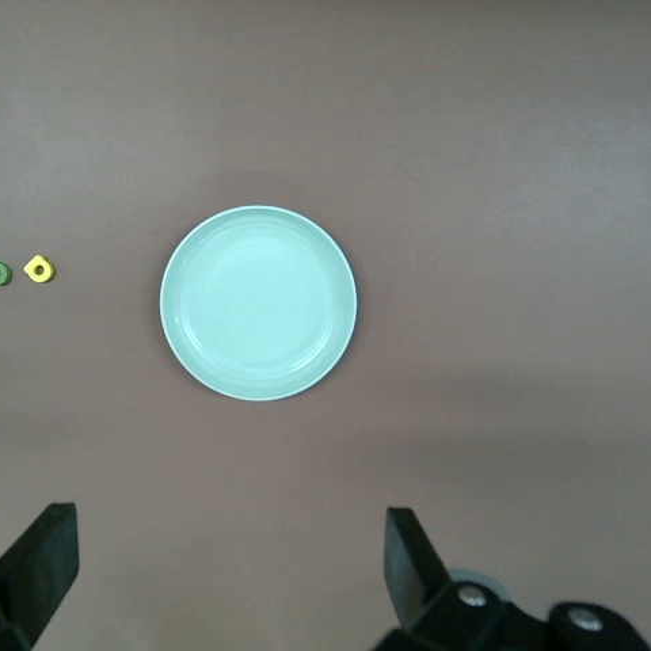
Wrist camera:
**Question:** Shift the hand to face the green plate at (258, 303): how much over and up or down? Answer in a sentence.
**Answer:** To point right at the green plate at (258, 303), I need to shift 0.2 centimetres to the right and 4.0 centimetres up.

